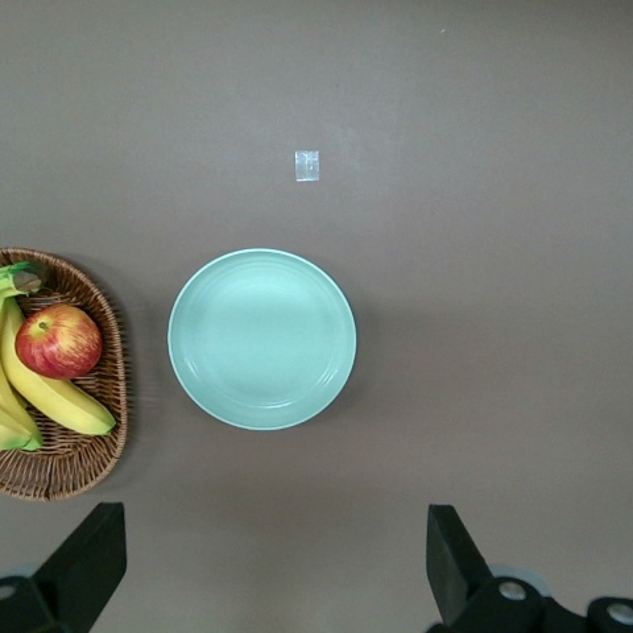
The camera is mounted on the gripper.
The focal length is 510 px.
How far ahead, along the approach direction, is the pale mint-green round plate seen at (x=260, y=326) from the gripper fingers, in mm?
398 mm
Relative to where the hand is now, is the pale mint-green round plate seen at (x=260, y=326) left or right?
left
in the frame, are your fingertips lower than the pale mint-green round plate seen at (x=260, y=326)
yes
